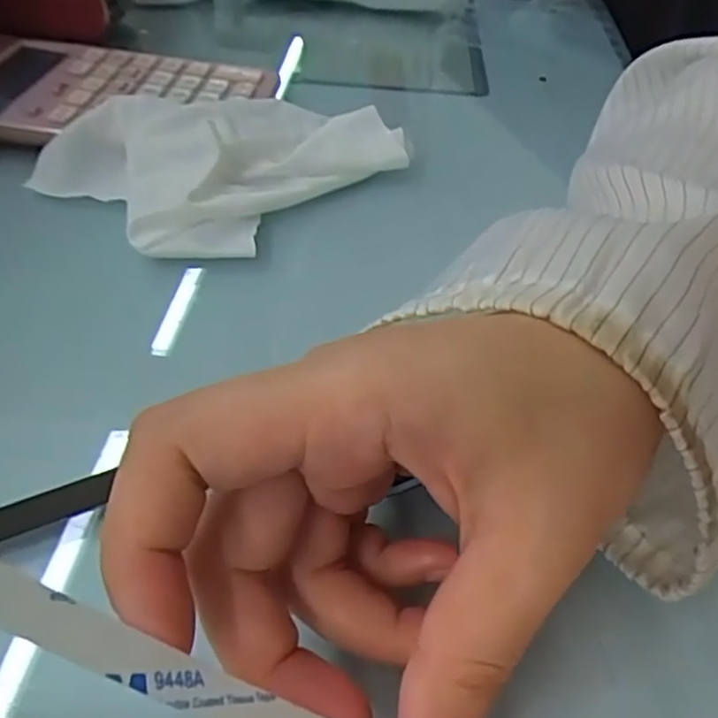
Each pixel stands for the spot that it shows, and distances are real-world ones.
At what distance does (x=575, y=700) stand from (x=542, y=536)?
0.057 metres

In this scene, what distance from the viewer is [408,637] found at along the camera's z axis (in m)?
0.162

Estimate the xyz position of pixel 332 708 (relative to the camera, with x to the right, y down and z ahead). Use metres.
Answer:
(-0.005, 0.071, 0.144)

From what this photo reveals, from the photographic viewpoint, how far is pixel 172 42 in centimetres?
54.5

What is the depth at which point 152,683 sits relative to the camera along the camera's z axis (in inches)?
4.80

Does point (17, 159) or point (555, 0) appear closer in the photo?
point (17, 159)

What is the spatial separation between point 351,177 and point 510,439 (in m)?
0.223

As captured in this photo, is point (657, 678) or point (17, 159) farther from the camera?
point (17, 159)

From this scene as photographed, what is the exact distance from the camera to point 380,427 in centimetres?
13.4

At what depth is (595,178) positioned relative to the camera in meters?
0.233

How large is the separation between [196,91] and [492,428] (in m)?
0.308

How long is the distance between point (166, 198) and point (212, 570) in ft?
0.682

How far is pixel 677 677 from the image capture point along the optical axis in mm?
175

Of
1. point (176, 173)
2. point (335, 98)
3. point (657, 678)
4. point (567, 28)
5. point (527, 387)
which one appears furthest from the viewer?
point (567, 28)

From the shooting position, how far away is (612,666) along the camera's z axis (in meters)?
0.174

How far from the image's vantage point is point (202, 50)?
0.571 meters

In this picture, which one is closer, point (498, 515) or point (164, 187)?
point (498, 515)

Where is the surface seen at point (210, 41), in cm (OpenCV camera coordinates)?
(-11.8, -25.2, 56.2)

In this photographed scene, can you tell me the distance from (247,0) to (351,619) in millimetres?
506

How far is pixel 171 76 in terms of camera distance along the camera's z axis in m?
0.390

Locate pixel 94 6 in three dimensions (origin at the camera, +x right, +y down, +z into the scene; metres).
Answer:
(-0.166, -0.221, 0.445)

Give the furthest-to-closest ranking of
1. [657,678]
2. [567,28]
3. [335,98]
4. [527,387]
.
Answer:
[567,28]
[335,98]
[657,678]
[527,387]

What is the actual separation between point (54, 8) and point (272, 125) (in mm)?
218
